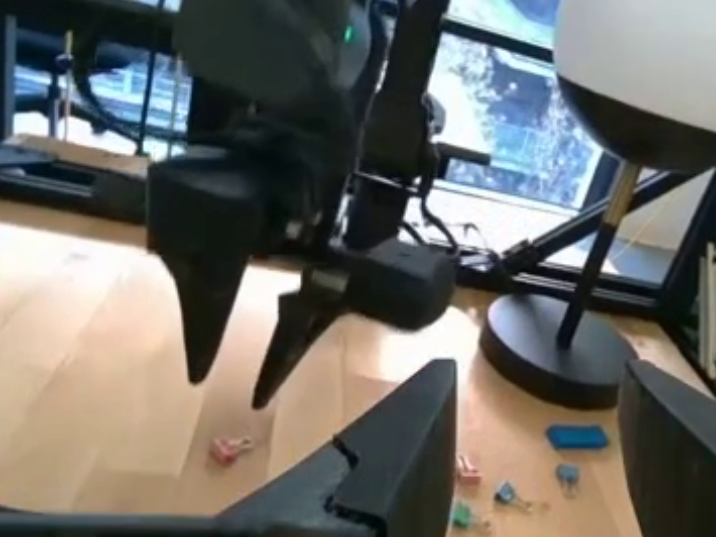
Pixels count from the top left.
**What depth does the camera see pixel (533, 134) at, in cm? Format: JSON**
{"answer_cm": 334.8}

**What distance separates pixel (533, 134) from pixel (331, 225), in cm? Format: JSON**
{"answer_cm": 322.9}

**Please determine how far apart pixel (573, 186) and pixel (87, 279) are. (in cm) Format: JSON**
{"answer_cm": 321.8}

**If you measured from the camera, would pixel (573, 186) or pixel (87, 279) be closer? Format: JSON**
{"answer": "pixel (87, 279)"}

**Find the distance between pixel (666, 305) and the camera. (in cm) Format: JSON**
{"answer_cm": 70.9}

**From this vantage point, how far off is pixel (331, 225), in cm? Format: JSON**
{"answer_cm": 33.7}

**Compare pixel (418, 378) with pixel (65, 471): which one is closer to the camera? Format: JSON**
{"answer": "pixel (418, 378)"}

**What's the distance between pixel (666, 305) and pixel (418, 378), in cm? Format: JSON**
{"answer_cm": 70.7}

